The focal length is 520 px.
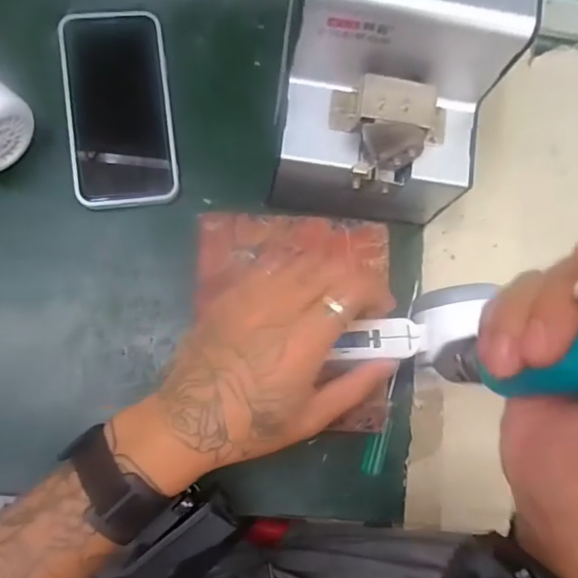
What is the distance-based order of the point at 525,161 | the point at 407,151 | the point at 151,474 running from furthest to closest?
the point at 525,161
the point at 407,151
the point at 151,474

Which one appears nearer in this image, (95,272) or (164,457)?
(164,457)

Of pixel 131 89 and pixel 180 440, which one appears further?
pixel 131 89

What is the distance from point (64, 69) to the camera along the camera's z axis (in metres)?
0.396

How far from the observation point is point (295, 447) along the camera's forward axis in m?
0.365

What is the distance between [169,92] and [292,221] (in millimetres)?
145

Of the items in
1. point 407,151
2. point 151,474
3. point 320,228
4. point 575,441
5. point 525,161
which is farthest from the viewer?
point 525,161

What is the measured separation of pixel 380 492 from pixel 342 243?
0.599ft

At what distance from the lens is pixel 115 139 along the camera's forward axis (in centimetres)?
39.0

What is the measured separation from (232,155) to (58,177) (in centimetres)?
13.0

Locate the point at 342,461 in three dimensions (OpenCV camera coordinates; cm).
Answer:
(3.9, 12.8, 36.8)

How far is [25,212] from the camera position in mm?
376

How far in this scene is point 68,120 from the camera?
38.9 cm

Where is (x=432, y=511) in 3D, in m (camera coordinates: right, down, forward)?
(0.106, 0.165, 0.367)

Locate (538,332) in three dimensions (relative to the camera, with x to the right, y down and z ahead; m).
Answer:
(0.089, 0.017, 0.185)

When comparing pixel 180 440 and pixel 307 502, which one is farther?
pixel 307 502

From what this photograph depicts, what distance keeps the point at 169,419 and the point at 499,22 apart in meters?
0.275

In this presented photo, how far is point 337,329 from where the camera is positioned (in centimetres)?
26.8

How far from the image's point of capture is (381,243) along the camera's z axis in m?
0.367

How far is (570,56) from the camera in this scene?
1.491 feet

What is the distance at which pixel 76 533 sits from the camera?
25.6 cm

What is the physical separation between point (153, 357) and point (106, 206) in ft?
0.377

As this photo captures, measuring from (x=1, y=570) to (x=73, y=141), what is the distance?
286 mm
